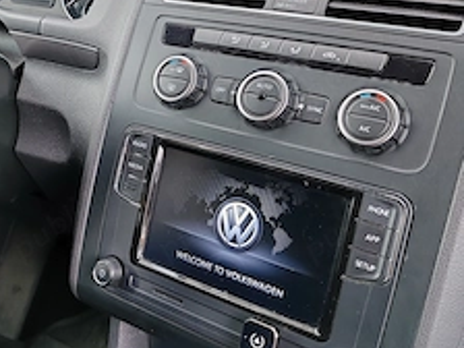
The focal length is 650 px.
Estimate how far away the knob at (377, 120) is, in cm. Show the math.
Opposite edges: (336, 120), (409, 120)
Actual size ≈ 4.5 cm
Size in pixels = 409 - 336 = 73 px
Distance from the camera = focal length * actual size / size in pixels = 650 * 4.5 / 73 = 40.1 cm
